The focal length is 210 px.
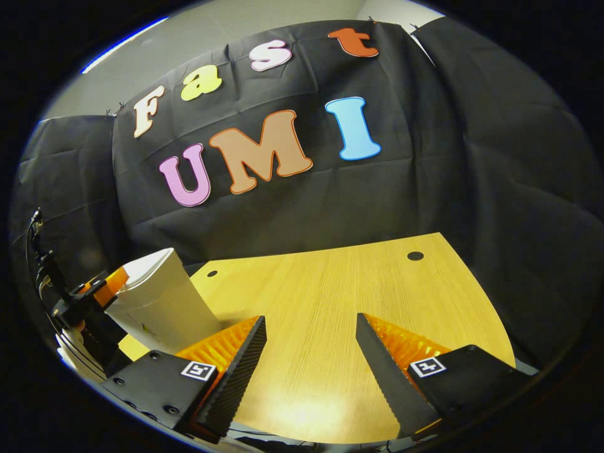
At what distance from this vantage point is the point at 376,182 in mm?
759

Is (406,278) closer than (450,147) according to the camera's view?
Yes

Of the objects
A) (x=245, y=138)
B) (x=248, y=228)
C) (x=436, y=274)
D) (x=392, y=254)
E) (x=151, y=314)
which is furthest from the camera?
(x=248, y=228)

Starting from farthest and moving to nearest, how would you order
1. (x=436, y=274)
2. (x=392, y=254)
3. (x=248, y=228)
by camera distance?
(x=248, y=228), (x=392, y=254), (x=436, y=274)

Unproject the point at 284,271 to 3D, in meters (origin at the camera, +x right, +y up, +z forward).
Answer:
(-0.064, -0.179, 0.719)

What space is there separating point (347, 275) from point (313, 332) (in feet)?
0.81

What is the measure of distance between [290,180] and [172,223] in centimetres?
66.0

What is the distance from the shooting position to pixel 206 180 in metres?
0.83

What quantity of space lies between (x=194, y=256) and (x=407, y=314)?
39.67 inches

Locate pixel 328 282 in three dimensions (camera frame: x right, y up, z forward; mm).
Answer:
(77, -185, 583)

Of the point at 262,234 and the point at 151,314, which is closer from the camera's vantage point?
the point at 151,314

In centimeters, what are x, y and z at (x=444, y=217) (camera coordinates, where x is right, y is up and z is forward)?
(62.1, 6.3, 75.3)

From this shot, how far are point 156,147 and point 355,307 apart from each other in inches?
46.01

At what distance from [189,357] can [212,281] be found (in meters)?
0.78

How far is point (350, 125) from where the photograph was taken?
70.1cm

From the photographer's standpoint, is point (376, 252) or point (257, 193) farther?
point (257, 193)

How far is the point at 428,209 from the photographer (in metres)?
0.75

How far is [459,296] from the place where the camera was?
35.6cm

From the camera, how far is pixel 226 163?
806mm

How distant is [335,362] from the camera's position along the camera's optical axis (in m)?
0.30

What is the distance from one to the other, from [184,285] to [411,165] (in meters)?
0.88

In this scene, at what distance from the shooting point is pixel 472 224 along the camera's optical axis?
74.6cm

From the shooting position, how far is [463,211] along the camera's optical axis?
731mm
